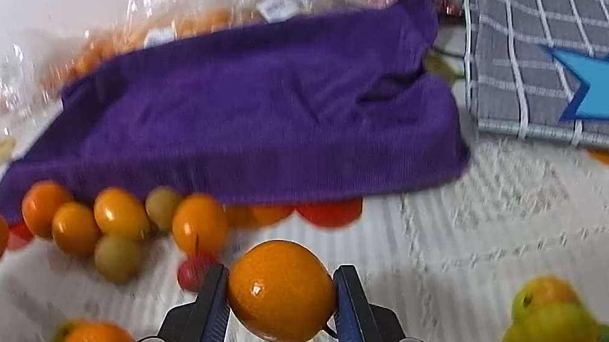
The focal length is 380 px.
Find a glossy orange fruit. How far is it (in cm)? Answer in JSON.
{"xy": [282, 292], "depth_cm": 10.2}
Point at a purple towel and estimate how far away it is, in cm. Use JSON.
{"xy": [310, 109], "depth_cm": 27.8}
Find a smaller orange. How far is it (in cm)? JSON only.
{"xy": [74, 226], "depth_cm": 21.5}
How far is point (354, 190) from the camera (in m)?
0.208
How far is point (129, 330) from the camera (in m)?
0.181
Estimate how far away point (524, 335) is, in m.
0.132
